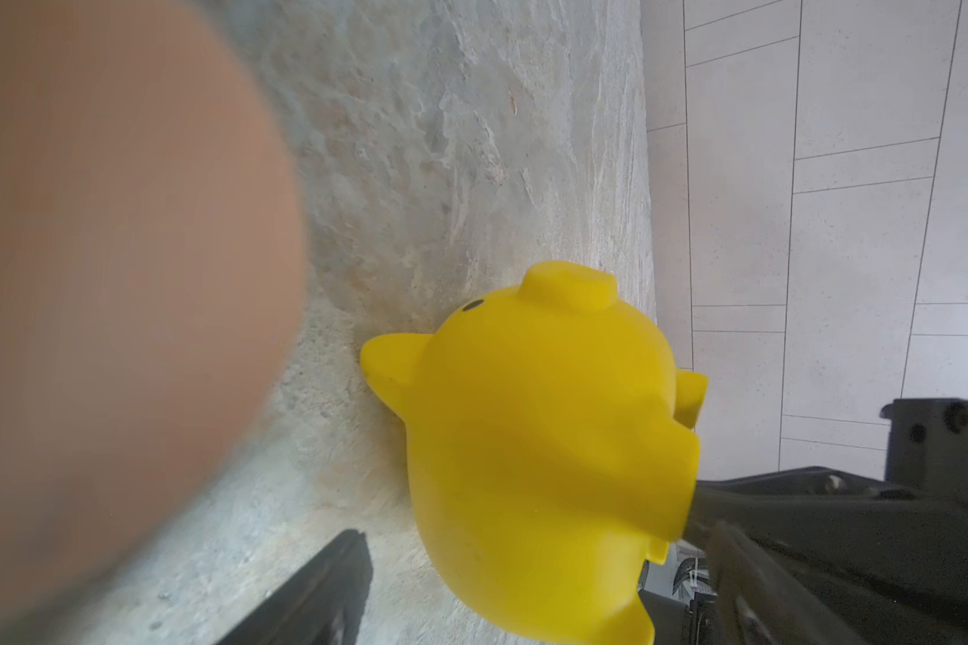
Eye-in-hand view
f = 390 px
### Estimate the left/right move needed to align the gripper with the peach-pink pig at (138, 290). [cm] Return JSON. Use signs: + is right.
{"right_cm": -8.7}

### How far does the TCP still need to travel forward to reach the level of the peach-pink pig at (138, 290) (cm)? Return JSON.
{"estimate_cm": 1.6}

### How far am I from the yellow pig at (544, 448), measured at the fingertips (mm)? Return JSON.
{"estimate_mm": 20}

